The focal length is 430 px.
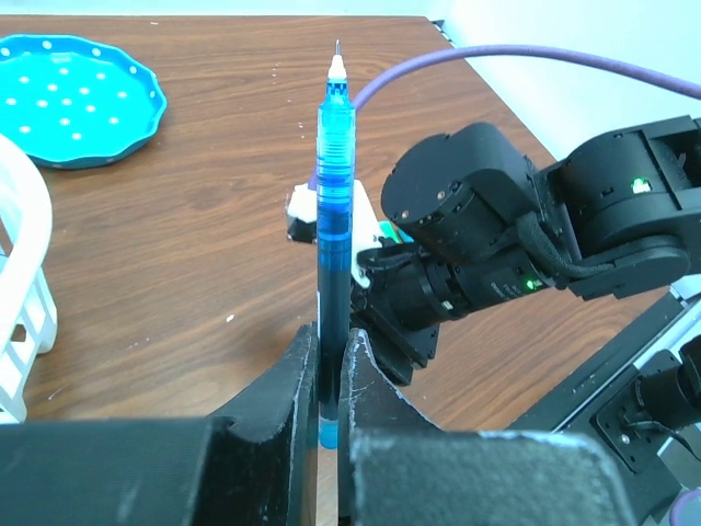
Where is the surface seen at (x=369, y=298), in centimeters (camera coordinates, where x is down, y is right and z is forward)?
(2.2, 0.8, 29.4)

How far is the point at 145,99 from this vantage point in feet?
1.638

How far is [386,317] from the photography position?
0.299 m

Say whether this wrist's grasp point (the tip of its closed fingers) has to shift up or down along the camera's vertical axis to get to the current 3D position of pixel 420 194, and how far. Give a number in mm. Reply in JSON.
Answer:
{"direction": "up", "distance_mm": 61}

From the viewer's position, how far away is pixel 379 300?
0.982 feet

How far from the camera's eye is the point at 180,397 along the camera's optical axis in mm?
358

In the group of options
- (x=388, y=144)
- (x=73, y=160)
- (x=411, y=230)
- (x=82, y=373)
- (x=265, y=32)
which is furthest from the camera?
(x=265, y=32)

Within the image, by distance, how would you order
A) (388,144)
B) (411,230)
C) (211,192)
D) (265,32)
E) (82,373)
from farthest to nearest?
(265,32) → (388,144) → (211,192) → (82,373) → (411,230)

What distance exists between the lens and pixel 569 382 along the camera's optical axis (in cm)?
50.8

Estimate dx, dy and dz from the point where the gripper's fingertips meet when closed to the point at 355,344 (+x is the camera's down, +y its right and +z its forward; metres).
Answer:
(-0.002, 0.008, -0.027)

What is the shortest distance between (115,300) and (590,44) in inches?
31.99

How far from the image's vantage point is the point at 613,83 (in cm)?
70.9

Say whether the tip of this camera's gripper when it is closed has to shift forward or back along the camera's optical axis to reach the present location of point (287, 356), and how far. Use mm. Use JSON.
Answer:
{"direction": "back", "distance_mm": 37}

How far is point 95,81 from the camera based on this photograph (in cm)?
48.9

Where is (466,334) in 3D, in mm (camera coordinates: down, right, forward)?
(79, 125, 492)

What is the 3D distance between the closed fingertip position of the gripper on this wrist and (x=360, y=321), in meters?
0.158

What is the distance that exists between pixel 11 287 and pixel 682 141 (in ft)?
1.144

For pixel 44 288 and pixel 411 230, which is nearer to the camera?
pixel 411 230

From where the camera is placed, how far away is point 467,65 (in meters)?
0.835

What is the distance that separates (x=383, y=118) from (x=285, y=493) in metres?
0.638

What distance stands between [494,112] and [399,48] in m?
0.210

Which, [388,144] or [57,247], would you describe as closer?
[57,247]

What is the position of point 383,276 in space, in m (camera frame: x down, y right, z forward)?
(0.007, 0.019, 0.311)

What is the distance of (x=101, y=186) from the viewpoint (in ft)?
1.425

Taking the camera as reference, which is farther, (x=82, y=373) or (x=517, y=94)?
(x=517, y=94)

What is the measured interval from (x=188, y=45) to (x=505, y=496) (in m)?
0.695

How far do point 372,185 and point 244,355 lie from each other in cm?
28.6
